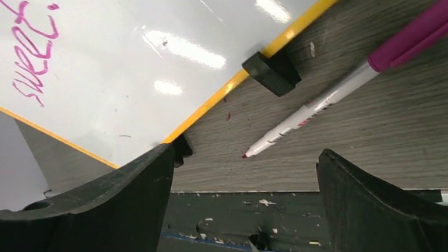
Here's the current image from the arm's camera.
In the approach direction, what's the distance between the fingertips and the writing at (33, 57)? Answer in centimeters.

9.2 cm.

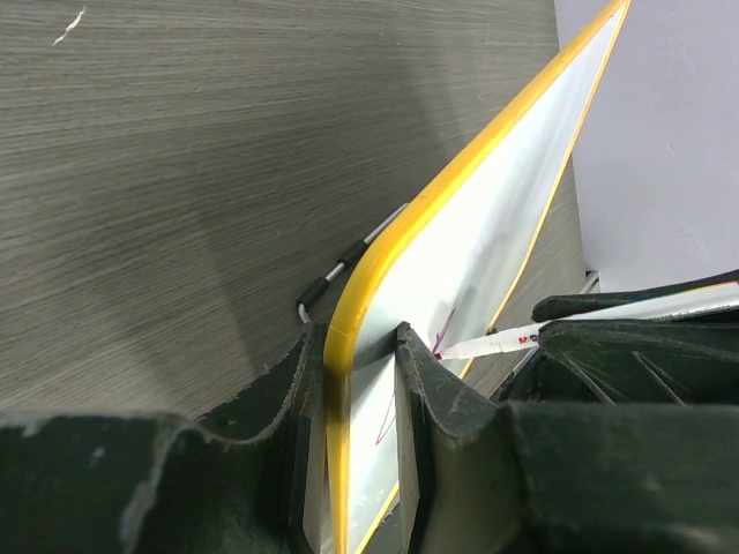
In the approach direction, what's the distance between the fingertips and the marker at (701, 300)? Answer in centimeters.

2.4 cm.

